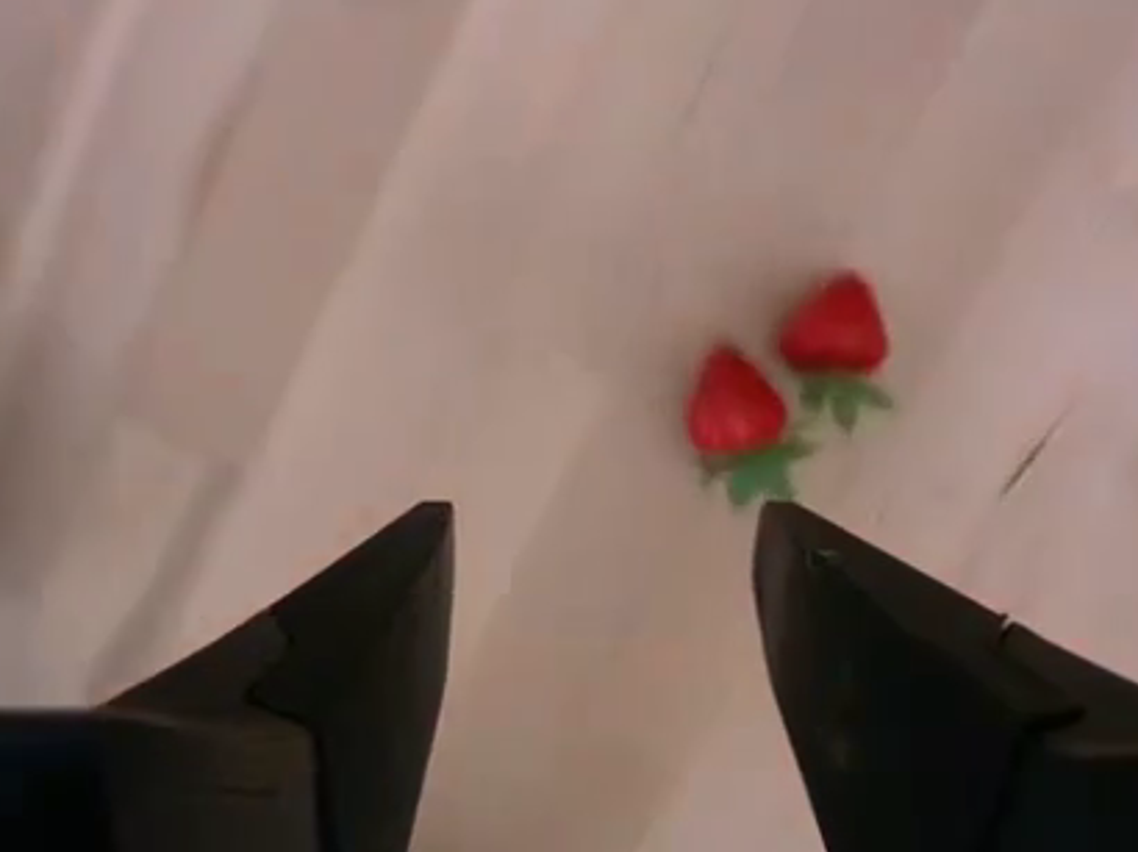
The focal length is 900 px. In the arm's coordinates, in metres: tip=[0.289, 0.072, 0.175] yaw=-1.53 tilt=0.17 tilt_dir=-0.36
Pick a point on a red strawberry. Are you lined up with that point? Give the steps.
Red strawberry: at (834, 328)
Going straight down, the gripper lands at: (515, 345)
Gap right in the image ≈ 0.094 m
Gap up in the image ≈ 0.007 m
Image right, in the arm's axes = (cos(yaw), sin(yaw)) = (cos(-1.53), sin(-1.53)) = (0.041, -0.999)
Image up, in the arm's axes = (-sin(yaw), cos(yaw)) = (0.999, 0.041)
Move = gap right × image right + gap up × image up = 0.094 × (0.041, -0.999) + 0.007 × (0.999, 0.041) = (0.011, -0.094) m
New position = tip + move = (0.289, 0.072) + (0.011, -0.094) = (0.300, -0.022) m
Distance to move = √(0.011² + (-0.094)²) = 0.095 m
Lined up (within 0.02 m)? 0.095 ≥ 0.02, so no
